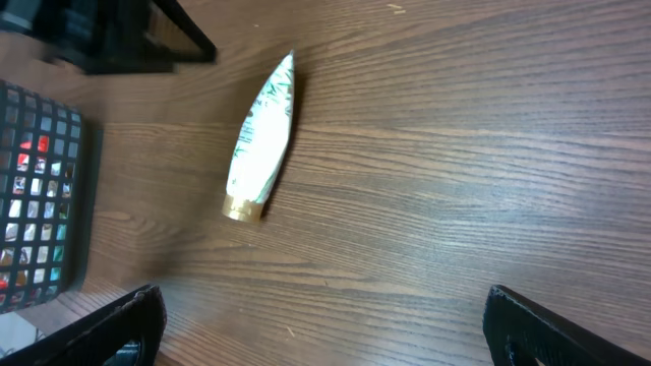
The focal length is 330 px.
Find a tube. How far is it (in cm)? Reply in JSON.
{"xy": [260, 146], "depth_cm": 39.8}
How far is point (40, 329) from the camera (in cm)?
64.7
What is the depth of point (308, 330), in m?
0.373
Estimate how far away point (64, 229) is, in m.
0.567
